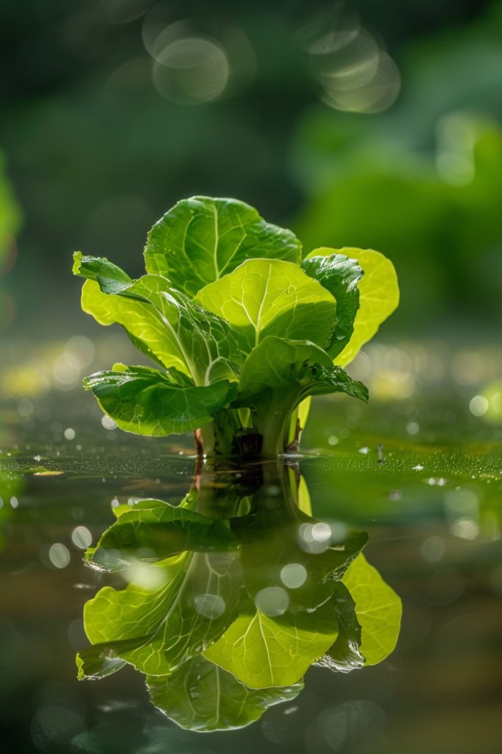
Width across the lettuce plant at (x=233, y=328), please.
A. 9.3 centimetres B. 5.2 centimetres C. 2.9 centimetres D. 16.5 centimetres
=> D
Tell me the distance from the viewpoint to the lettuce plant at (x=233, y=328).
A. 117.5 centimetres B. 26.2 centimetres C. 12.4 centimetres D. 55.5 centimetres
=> D
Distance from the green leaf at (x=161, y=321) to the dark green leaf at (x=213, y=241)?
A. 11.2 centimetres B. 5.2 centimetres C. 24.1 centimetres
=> B
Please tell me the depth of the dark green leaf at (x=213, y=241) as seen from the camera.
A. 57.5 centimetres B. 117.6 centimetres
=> A
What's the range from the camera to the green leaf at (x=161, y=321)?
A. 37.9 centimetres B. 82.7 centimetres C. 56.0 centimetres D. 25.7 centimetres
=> C
